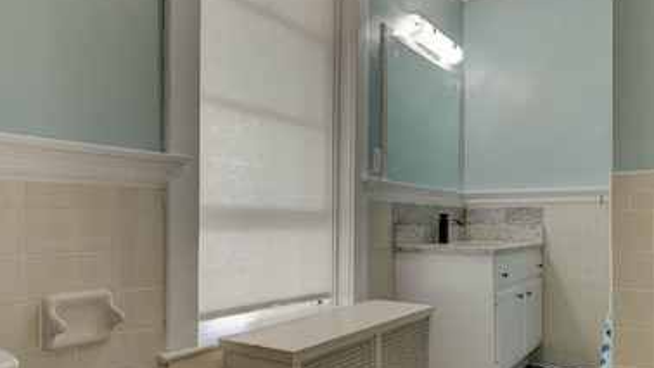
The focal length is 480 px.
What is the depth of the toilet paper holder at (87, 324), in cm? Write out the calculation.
Edges: (39, 325), (124, 313)
Physical span ≈ 22.1 cm
Span in pixels = √((124 - 39)² + (325 - 313)²) = 86 px
Distance = focal length · physical span / span in pixels = 480 · 22.1 / 86 = 123.3 cm
